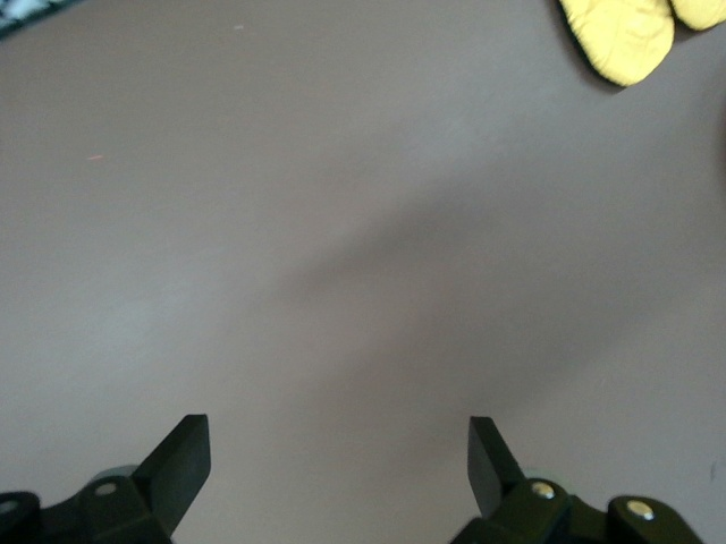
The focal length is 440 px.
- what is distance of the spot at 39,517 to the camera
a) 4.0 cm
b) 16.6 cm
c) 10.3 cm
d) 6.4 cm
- c)
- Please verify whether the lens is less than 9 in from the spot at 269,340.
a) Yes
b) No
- b)
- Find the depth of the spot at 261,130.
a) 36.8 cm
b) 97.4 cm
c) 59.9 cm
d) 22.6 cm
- a)
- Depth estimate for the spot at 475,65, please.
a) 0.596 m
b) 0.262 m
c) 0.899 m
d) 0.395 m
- d)
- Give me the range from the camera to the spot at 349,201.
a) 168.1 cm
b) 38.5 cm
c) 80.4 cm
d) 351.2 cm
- b)
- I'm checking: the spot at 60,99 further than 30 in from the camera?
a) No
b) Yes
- a)
